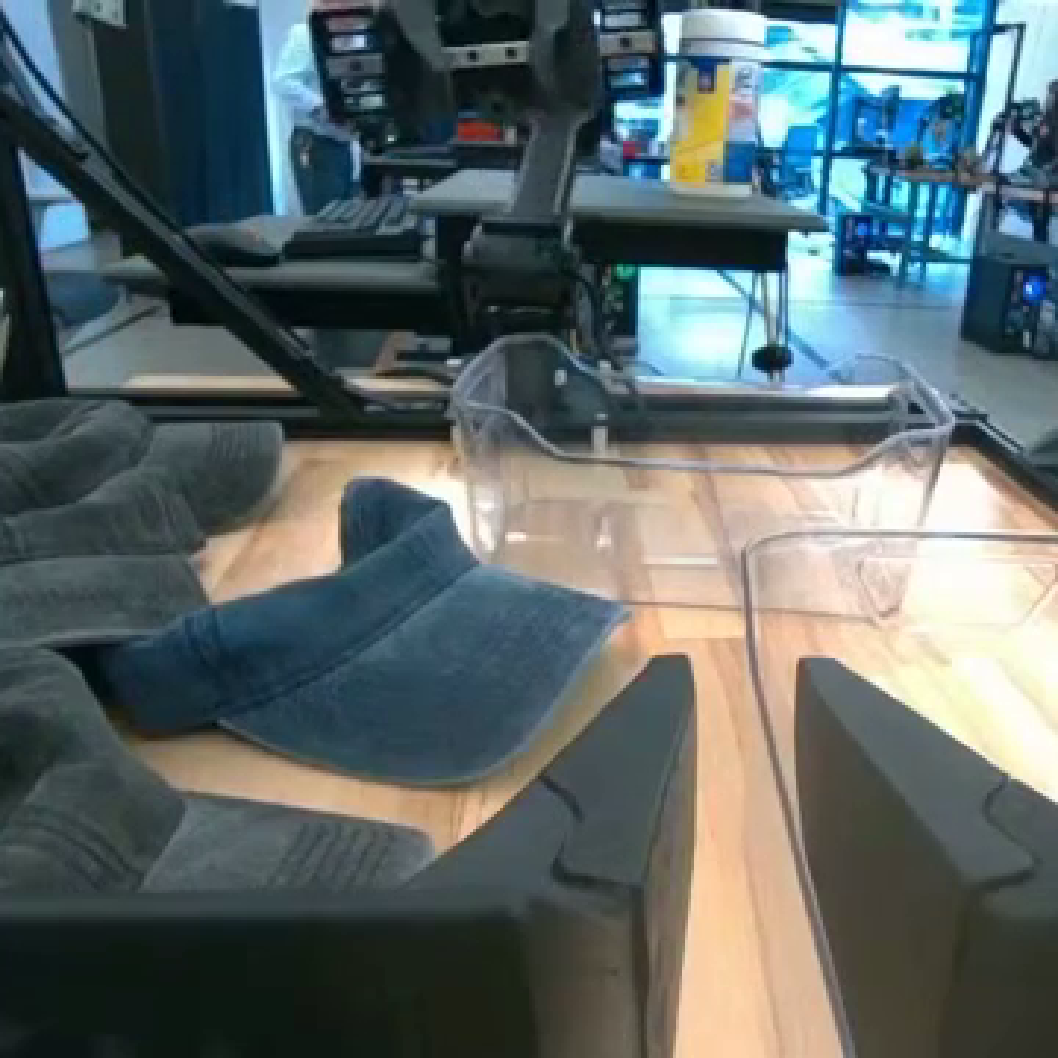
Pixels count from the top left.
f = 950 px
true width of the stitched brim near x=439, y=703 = 7.0 centimetres
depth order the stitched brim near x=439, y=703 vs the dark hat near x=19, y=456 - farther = the dark hat
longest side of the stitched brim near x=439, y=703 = 12.8 centimetres
